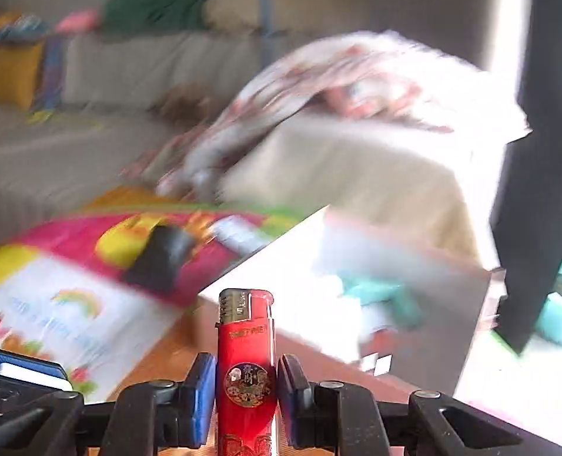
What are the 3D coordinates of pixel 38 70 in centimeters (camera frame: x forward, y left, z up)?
(139.4, 89.7, 61.7)

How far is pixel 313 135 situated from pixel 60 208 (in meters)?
0.529

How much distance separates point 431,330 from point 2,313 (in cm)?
41.8

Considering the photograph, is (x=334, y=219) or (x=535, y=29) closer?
(x=334, y=219)

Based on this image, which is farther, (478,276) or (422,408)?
(478,276)

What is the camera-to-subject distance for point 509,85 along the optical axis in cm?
74.3

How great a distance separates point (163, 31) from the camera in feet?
4.007

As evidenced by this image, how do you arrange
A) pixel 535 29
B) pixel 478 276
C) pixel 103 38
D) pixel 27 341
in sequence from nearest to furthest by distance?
pixel 27 341 < pixel 478 276 < pixel 535 29 < pixel 103 38

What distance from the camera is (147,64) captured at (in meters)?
1.284

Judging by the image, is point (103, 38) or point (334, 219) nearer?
point (334, 219)

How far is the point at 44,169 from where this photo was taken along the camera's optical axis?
0.892 metres

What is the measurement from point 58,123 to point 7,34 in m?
0.858

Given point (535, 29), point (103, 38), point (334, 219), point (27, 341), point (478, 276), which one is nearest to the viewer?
point (27, 341)

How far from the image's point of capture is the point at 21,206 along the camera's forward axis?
2.715 feet

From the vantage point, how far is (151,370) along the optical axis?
0.328 meters

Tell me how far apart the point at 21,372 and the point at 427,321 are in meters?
0.364

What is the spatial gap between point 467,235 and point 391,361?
0.222m

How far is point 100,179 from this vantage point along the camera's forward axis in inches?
33.19

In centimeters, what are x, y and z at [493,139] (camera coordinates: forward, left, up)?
(62.3, -33.6, 14.3)

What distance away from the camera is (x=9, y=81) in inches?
54.87

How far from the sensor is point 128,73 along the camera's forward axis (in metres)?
1.323

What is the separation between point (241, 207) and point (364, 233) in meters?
0.207

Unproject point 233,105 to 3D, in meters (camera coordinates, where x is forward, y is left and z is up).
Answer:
(0.662, 0.072, 0.192)
